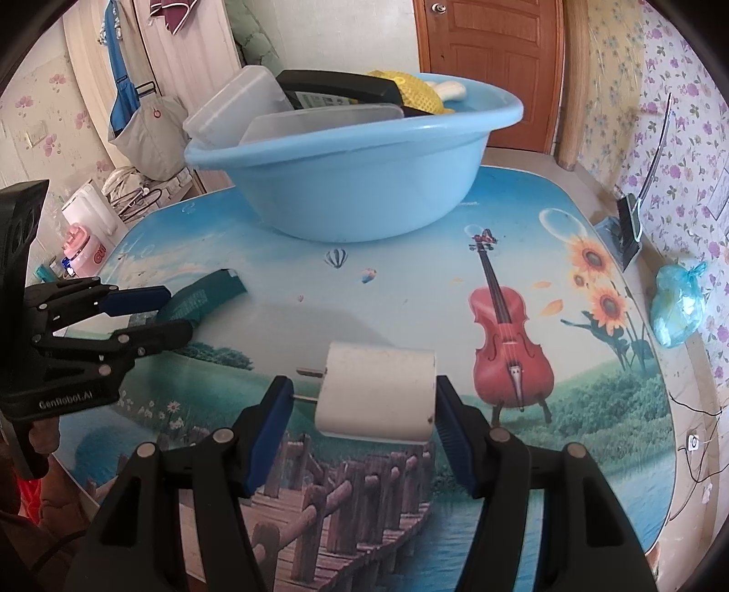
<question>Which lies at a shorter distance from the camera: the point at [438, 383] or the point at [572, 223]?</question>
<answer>the point at [438, 383]</answer>
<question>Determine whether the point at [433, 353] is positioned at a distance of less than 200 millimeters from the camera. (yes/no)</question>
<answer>yes</answer>
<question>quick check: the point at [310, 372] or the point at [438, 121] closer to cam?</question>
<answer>the point at [438, 121]</answer>
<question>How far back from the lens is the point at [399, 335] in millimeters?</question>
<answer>146 millimeters</answer>
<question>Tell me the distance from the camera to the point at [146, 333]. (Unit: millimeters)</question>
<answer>126 millimeters</answer>
